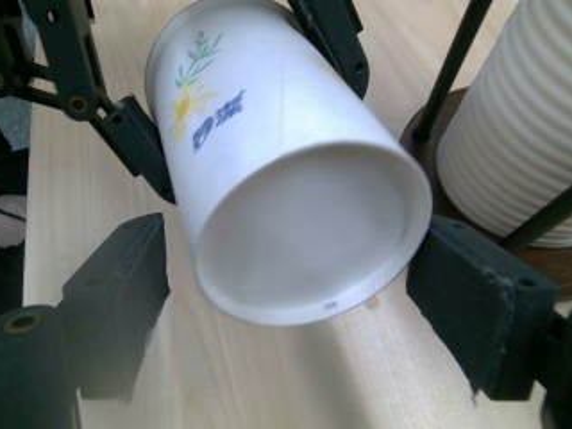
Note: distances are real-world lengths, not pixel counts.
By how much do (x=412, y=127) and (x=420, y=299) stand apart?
0.120 metres

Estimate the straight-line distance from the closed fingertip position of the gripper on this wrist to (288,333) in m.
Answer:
0.064

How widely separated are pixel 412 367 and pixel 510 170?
0.081 meters

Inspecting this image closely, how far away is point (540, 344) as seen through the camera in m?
0.069

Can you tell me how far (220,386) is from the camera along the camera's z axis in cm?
15.1

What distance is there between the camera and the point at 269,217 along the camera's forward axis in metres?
0.081

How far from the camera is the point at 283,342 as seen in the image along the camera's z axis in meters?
0.159

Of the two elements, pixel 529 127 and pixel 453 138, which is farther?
pixel 453 138

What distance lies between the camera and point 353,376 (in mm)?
153

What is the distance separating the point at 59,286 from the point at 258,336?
0.091 metres

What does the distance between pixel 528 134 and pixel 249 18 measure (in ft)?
0.297

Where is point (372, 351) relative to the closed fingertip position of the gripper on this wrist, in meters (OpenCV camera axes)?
(0.035, 0.048, 0.044)

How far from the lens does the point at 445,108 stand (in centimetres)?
19.6

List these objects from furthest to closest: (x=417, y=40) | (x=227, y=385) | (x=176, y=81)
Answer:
1. (x=417, y=40)
2. (x=227, y=385)
3. (x=176, y=81)

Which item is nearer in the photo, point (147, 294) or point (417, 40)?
point (147, 294)

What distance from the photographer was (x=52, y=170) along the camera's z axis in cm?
19.4

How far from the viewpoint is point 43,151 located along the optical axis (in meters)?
0.200

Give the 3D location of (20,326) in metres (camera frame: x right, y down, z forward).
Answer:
(-0.043, 0.018, 0.060)

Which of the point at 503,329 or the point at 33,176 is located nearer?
the point at 503,329

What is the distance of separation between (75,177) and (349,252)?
6.25 inches

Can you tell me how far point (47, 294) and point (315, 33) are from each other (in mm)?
153

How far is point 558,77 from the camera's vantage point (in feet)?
0.356

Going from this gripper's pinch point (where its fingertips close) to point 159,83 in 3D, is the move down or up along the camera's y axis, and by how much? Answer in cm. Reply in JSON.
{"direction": "up", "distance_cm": 4.5}

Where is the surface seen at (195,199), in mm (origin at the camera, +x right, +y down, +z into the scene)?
(-18, -3, 78)

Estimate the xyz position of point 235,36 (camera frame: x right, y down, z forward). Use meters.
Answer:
(-0.013, -0.046, 0.100)

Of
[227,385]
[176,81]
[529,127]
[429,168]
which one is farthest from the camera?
[429,168]

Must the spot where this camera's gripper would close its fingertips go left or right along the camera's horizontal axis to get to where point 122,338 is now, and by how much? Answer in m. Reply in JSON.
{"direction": "left", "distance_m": 0.029}
